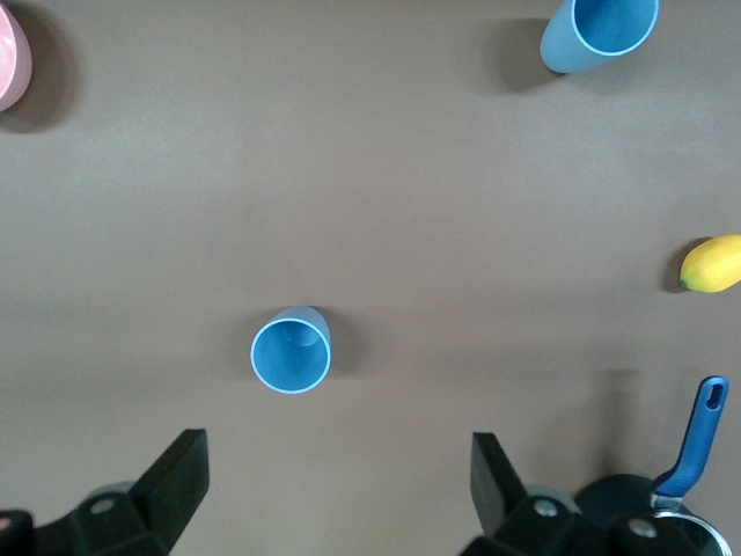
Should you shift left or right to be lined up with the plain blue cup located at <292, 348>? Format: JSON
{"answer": "left"}
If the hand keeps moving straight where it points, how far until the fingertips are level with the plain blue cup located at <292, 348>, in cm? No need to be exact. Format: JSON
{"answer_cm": 36}
